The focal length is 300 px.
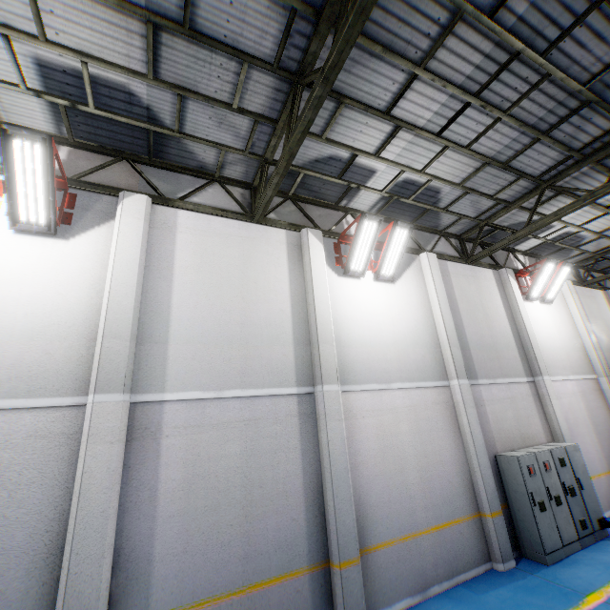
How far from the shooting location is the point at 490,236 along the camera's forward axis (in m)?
11.2

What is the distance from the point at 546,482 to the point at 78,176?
1266 cm

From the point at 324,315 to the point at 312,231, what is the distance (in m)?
2.24

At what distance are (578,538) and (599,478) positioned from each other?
10.9ft

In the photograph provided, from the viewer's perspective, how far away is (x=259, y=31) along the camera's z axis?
186 inches

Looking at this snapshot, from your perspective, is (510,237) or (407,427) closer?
(407,427)

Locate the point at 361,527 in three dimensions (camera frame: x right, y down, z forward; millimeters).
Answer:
(1107, 4344, 5953)

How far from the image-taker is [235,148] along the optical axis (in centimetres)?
668

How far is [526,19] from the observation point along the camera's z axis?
486 centimetres

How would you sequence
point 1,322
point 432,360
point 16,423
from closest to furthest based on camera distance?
point 16,423 < point 1,322 < point 432,360

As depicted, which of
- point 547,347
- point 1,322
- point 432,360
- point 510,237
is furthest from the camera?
point 547,347

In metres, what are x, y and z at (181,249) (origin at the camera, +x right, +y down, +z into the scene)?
(-2.57, -1.16, 6.35)

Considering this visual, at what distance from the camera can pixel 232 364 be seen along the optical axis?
19.6 feet

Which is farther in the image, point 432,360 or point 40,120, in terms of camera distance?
point 432,360

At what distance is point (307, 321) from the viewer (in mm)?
7039

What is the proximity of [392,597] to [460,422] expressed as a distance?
4024mm

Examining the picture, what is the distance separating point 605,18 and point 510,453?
29.8 feet

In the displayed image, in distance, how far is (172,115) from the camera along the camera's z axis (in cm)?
588

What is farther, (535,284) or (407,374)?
(535,284)

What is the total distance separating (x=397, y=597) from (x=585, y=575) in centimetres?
407

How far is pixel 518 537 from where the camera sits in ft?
24.1

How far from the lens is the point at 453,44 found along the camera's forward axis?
201 inches

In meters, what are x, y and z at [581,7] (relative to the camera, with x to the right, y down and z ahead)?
(4.32, -4.65, 4.76)
